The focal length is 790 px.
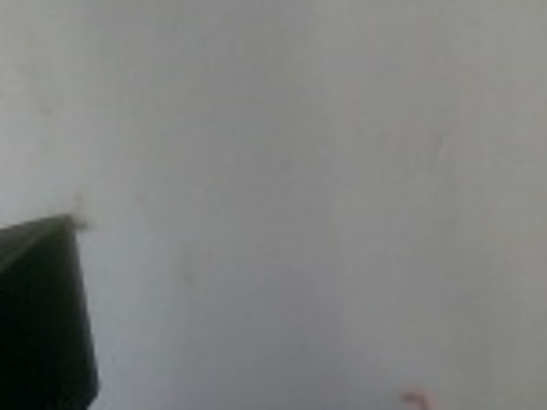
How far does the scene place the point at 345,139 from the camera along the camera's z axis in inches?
10.42

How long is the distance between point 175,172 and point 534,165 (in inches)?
4.83

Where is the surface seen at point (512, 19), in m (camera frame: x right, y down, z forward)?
(0.076, -0.059, 0.243)

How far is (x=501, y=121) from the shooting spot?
0.25 m

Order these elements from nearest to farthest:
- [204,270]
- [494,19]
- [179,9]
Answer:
[494,19]
[179,9]
[204,270]

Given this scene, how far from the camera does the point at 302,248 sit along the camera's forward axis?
0.911ft

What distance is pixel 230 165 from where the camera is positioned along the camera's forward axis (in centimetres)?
27.6

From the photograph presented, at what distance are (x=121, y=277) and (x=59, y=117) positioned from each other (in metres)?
0.06

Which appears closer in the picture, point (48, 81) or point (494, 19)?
point (494, 19)

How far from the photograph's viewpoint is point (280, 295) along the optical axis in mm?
284

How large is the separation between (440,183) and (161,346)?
120mm

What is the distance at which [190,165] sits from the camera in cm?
27.9

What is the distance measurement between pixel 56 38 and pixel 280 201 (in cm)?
9.2

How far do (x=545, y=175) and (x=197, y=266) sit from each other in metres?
0.13

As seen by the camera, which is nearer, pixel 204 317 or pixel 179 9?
pixel 179 9

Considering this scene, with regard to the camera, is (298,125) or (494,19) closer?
(494,19)

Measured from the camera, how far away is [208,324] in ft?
0.96

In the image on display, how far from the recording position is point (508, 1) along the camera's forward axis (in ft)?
0.79

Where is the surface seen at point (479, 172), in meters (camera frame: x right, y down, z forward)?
(0.069, -0.011, 0.258)

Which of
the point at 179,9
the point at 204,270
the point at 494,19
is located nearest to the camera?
the point at 494,19

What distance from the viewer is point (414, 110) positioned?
0.26 m

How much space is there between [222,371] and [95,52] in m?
0.12

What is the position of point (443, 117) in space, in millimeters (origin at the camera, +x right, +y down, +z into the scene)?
(56, -29, 256)
